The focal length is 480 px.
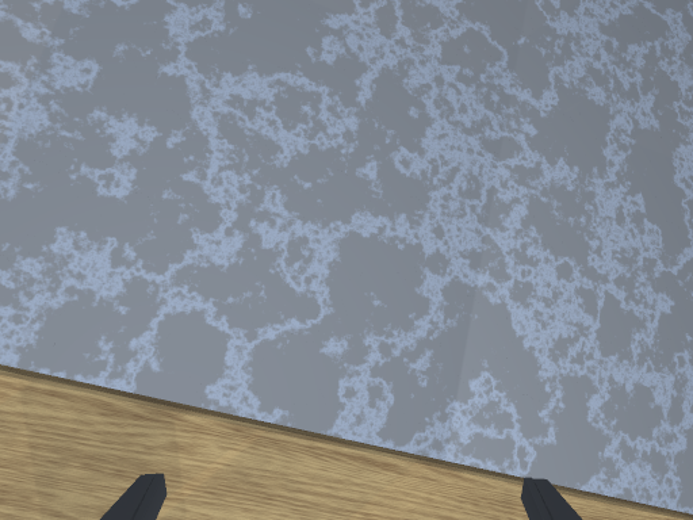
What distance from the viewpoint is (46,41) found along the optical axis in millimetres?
880

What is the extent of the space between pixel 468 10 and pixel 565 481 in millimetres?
1101

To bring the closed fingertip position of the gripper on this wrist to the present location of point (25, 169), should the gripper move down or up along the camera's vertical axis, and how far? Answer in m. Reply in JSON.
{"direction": "up", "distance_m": 0.221}

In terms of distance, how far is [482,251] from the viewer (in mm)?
1074

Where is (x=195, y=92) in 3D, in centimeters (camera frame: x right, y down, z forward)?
(-29.4, -32.6, 94.4)

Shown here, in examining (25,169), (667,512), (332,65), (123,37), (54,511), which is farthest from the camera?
(332,65)

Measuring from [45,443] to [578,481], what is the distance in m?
1.100

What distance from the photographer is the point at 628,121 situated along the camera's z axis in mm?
1266

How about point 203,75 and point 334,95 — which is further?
point 334,95

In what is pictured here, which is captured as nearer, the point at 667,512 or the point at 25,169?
the point at 667,512

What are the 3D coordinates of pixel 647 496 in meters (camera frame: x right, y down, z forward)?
(0.680, 0.534, 1.094)

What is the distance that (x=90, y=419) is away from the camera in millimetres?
267

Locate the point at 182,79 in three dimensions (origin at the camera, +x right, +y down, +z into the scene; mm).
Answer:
(-319, -351, 941)

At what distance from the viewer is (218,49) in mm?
972

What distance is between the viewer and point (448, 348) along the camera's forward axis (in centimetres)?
101.1

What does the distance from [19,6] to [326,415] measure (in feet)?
3.067

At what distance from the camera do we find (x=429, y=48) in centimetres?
112.1

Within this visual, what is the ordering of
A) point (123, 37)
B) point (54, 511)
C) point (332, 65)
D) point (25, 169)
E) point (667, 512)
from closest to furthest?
point (54, 511)
point (667, 512)
point (25, 169)
point (123, 37)
point (332, 65)

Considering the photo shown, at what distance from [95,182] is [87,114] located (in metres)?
0.128

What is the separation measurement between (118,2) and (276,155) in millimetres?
414

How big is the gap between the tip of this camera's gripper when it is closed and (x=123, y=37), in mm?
1013

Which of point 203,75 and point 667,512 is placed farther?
point 203,75

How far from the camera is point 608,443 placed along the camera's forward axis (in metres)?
1.087

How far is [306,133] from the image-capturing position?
3.273 ft

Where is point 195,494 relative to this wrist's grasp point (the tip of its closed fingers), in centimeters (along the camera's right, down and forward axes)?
(-8.5, 6.8, 13.5)

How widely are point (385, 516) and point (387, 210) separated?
768 mm

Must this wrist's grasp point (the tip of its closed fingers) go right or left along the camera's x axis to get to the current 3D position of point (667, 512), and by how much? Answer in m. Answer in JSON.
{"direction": "right", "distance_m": 0.249}
